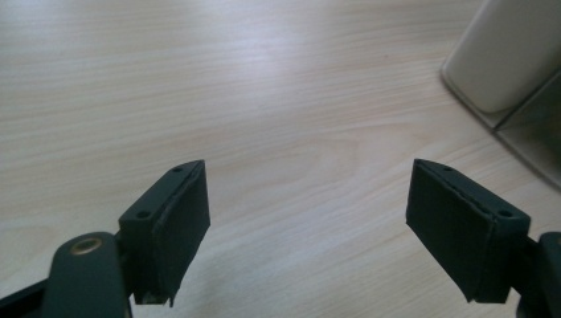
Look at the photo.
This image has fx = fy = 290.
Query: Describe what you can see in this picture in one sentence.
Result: Two dark gripper fingers are held open over a pale surface with a wood grain, and part of a greyish-beige object shows in the top right corner.
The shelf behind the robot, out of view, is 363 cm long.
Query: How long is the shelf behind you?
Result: The shelf is 363 cm long.
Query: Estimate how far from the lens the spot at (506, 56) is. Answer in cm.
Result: The camera is 18.5 cm from the spot at (506, 56).
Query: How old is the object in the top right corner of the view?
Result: I can't tell its age from the photo.
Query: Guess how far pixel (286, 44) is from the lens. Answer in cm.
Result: I'd estimate 24.0 cm.
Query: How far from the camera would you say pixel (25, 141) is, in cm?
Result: 15.7 cm, roughly.
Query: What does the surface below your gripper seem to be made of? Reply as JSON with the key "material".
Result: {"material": "wood or wood-look laminate"}
